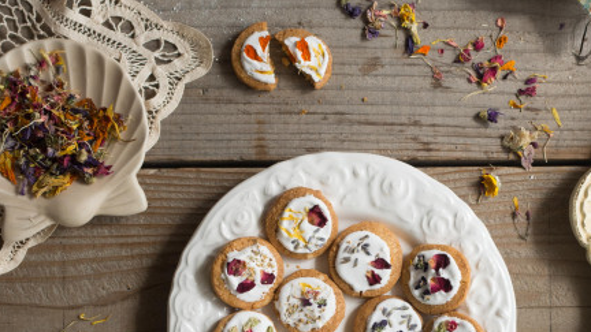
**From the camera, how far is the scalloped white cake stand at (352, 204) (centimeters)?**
89.9

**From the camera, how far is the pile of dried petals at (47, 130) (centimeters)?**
85.5

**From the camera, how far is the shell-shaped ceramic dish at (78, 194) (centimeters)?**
86.9

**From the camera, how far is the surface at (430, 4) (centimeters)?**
93.0

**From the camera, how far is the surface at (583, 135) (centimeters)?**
93.3

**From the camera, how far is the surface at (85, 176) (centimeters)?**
86.5

